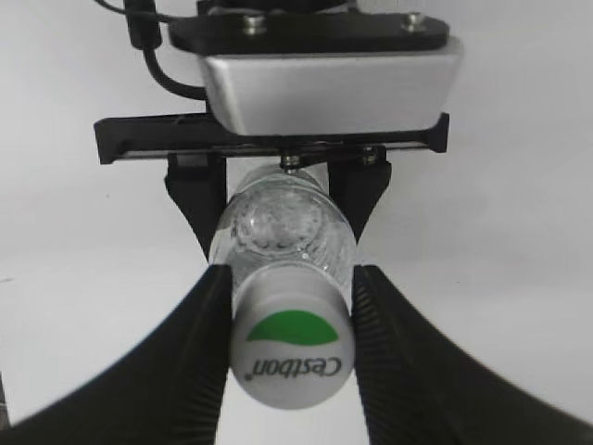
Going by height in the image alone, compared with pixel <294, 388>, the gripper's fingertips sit higher.
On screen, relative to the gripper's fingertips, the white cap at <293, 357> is lower.
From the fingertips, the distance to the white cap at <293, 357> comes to 21mm.
